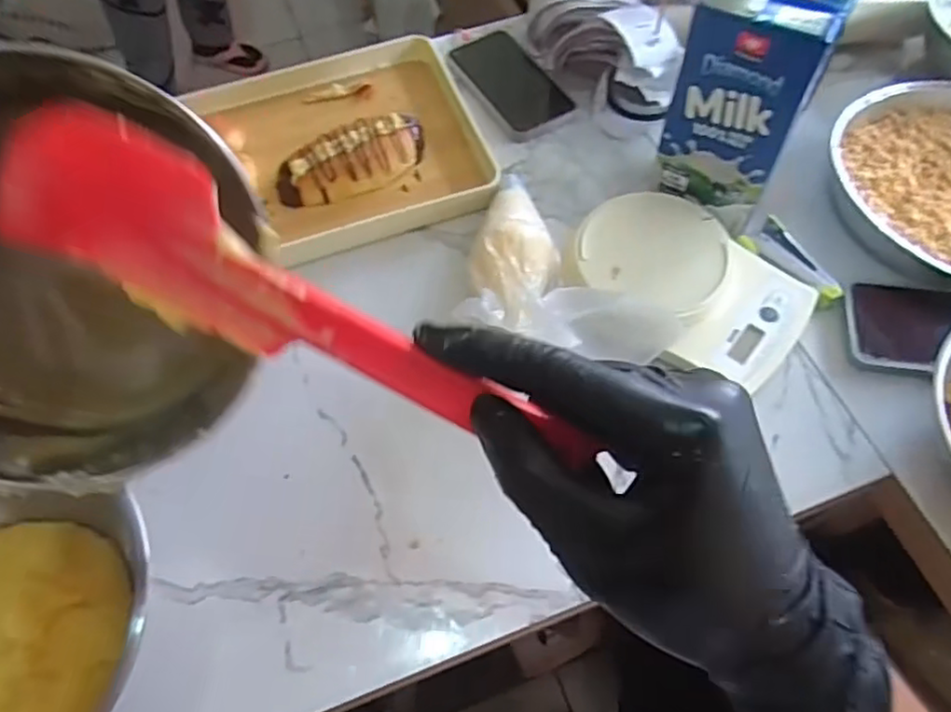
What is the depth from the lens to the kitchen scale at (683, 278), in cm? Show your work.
Edge pixels: (591, 211), (788, 354)
True span across the line of sight ≈ 19.8 cm
Apparent span = √((788 − 591)² + (354 − 211)²) = 243 px
Focal length ≈ 670 px
Depth = focal length × true span ÷ apparent span = 670 × 19.8 ÷ 243 = 54.6 cm
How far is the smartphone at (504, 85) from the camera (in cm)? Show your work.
Edge pixels: (473, 40), (551, 128)
True span across the line of sight ≈ 12.1 cm
Apparent span = √((551 − 473)² + (128 − 40)²) = 118 px
Depth = focal length × true span ÷ apparent span = 670 × 12.1 ÷ 118 = 68.7 cm
